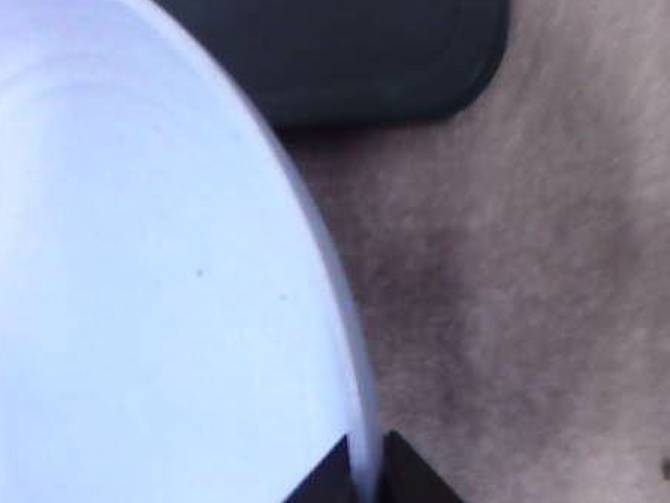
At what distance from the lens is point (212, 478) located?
0.152 m

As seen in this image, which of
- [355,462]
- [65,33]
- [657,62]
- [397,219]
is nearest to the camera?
[355,462]

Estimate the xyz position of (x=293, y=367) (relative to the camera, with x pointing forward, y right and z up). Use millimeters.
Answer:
(133, -8, -23)

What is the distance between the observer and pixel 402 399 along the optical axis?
0.197 meters

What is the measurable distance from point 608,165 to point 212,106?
104 millimetres

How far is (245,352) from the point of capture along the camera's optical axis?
142mm

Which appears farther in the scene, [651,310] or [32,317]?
[32,317]

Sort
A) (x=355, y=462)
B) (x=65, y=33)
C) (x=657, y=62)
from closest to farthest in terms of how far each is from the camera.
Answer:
(x=355, y=462), (x=65, y=33), (x=657, y=62)

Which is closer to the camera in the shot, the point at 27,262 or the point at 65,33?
the point at 65,33

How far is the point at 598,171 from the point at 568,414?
64mm

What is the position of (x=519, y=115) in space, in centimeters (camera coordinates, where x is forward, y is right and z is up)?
(18.9, 5.1, 3.8)

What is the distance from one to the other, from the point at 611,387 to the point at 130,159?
128 mm

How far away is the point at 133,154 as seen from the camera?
0.504ft

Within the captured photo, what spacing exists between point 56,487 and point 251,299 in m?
0.099

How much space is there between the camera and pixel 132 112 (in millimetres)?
149

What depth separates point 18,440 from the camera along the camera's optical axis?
201 mm

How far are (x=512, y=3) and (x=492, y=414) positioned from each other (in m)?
0.115

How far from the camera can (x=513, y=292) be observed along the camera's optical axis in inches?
7.23

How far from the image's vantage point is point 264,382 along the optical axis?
139mm

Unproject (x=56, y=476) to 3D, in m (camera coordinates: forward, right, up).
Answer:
(0.192, -0.077, -0.063)

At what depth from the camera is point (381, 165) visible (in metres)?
0.210

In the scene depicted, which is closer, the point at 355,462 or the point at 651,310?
the point at 355,462

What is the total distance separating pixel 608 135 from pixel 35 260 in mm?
155
